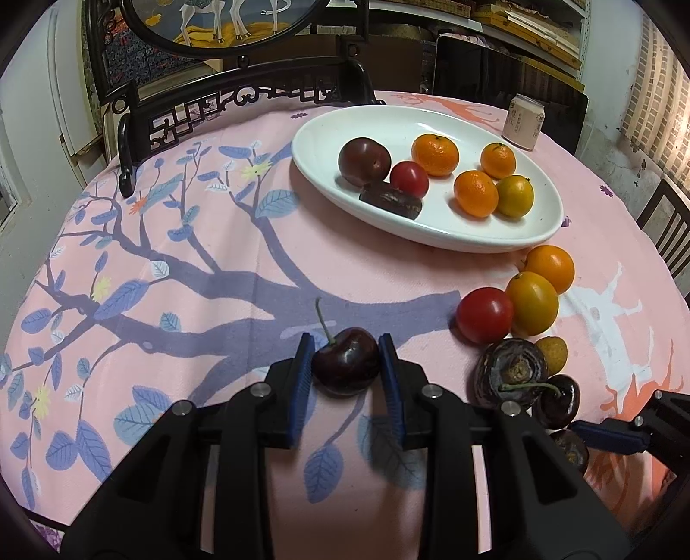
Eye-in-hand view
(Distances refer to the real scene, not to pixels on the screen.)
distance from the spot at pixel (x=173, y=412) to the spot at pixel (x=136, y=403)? ~7.7 cm
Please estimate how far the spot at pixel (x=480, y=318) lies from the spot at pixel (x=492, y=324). It's about 0.7 cm.
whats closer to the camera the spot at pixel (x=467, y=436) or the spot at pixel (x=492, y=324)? The closer one is the spot at pixel (x=467, y=436).
